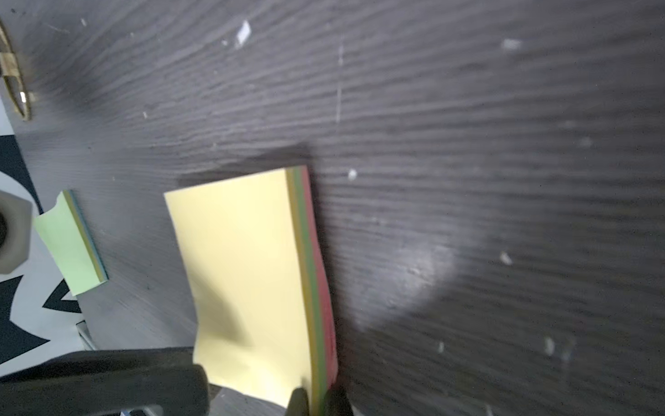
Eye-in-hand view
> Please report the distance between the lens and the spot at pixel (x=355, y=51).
Approximately 0.066 m
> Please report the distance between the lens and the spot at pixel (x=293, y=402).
Approximately 0.081 m
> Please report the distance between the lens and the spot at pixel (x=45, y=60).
Approximately 0.194 m
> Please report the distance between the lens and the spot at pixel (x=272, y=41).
Approximately 0.078 m
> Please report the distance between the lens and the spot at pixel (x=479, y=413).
Approximately 0.068 m
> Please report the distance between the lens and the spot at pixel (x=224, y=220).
Approximately 0.099 m
